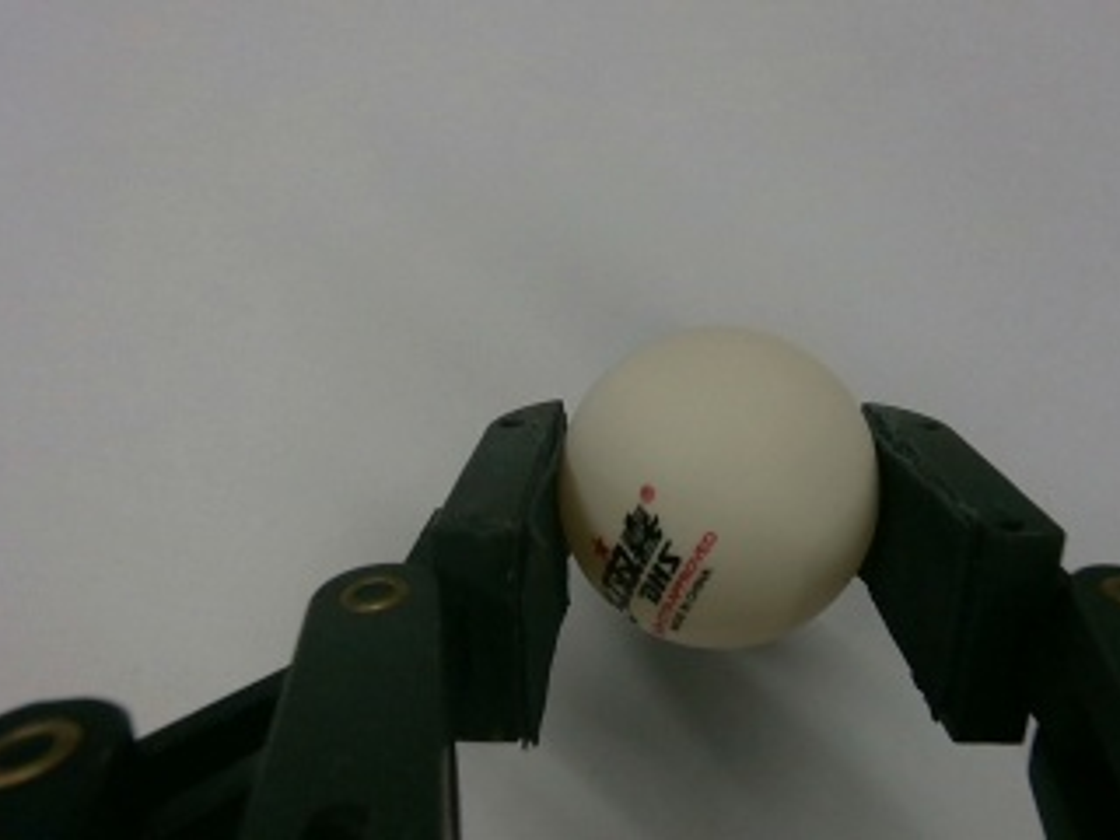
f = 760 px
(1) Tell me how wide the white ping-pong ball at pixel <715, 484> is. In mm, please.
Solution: 32 mm
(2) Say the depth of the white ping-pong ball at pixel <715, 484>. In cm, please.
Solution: 6.8 cm
